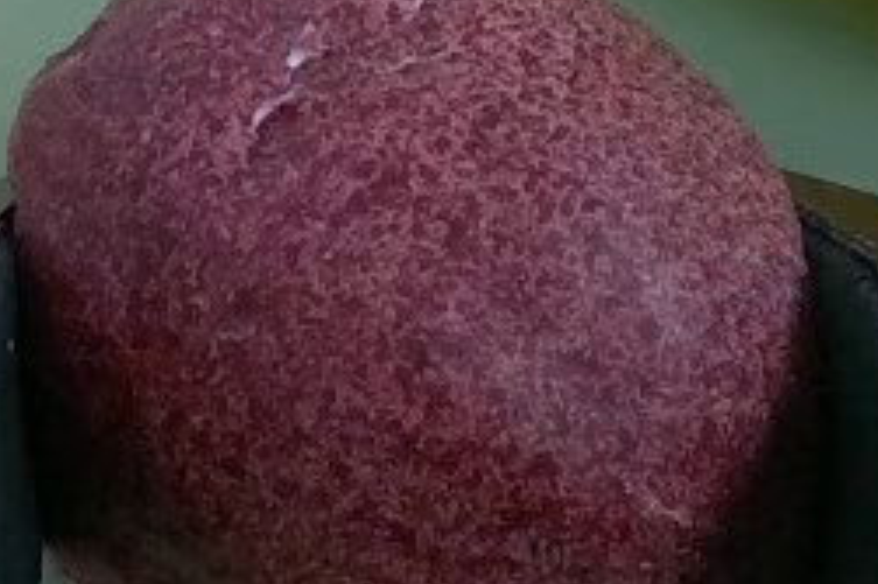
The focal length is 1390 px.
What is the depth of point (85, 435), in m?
0.08
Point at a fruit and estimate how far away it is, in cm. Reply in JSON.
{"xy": [418, 305], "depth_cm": 7.6}
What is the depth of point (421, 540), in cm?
7.4
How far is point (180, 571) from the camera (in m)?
0.08
